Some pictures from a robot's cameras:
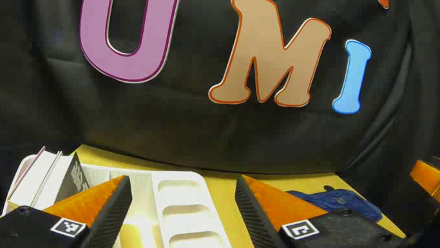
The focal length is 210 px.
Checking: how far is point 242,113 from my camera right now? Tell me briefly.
Depth: 531 mm.
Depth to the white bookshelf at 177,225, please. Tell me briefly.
Looks like 300 mm.
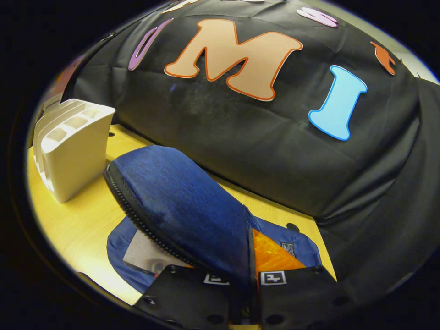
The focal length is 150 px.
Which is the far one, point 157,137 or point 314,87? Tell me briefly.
I think point 157,137.
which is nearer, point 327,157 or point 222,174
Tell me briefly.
Point 327,157, I think.
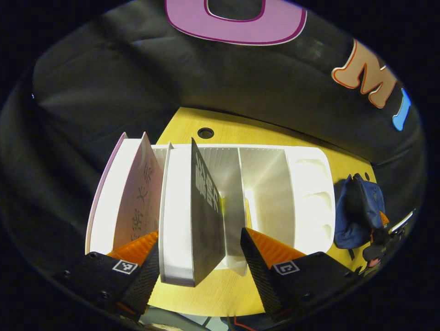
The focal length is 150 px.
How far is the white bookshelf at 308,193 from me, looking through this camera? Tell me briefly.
211 mm.
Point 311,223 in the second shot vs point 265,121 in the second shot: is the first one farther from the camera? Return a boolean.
True
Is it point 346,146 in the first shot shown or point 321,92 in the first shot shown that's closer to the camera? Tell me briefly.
Point 321,92 in the first shot shown, I think.
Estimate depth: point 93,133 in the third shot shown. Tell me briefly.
Depth: 316 mm.
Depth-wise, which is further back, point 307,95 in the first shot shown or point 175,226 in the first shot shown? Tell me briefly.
Point 307,95 in the first shot shown, it's more distant.
